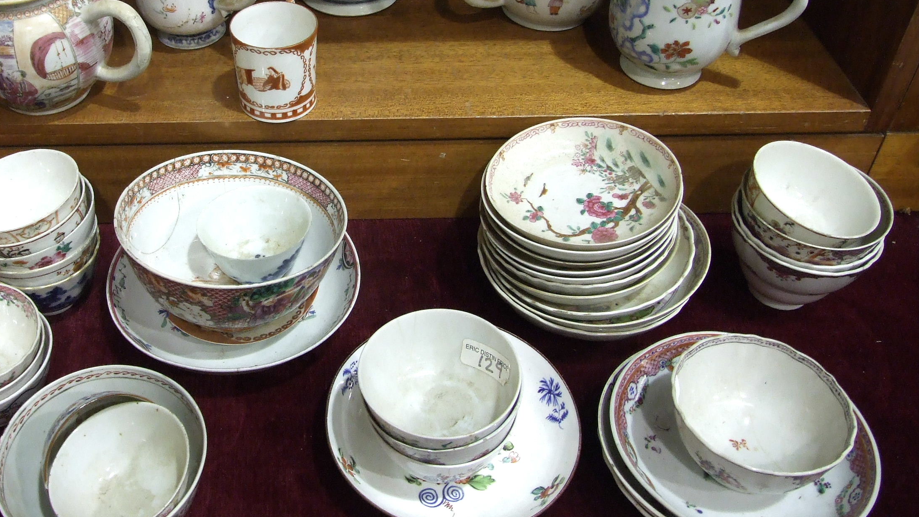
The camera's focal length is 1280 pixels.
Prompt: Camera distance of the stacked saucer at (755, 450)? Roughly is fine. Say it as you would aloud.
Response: Seventy-seven centimetres

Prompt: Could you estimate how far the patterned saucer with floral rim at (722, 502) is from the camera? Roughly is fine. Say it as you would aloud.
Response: Seventy-five centimetres

